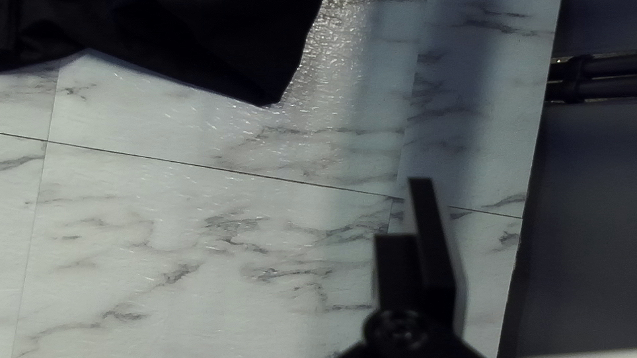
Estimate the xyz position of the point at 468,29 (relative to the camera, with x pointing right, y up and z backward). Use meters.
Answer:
(0.147, 0.146, -0.678)

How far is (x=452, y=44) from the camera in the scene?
0.67 m

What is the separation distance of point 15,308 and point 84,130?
0.477 ft

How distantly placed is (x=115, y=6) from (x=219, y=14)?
0.07m

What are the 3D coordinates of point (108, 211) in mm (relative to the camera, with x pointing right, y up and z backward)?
(-166, -26, -560)

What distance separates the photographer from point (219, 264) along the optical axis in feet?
1.96

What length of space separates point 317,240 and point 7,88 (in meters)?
0.28

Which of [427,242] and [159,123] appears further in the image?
[159,123]

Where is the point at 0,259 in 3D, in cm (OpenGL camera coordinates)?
(-23.8, -6.0, -53.2)

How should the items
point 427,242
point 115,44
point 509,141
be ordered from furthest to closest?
point 509,141 → point 115,44 → point 427,242

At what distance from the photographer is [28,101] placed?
0.53 m

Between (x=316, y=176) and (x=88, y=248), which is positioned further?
(x=316, y=176)

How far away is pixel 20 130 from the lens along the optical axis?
0.53 meters

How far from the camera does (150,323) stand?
0.58 meters

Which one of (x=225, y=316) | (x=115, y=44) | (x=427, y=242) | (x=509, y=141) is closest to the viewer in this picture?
(x=427, y=242)

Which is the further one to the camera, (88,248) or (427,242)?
(88,248)

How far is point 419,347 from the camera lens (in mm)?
98

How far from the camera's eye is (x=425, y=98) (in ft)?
2.18

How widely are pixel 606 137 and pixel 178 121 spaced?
404mm

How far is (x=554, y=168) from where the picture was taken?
72.0 cm

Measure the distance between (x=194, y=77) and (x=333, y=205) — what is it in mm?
168

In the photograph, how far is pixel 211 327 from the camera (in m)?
0.60

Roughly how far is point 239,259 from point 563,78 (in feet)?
1.26
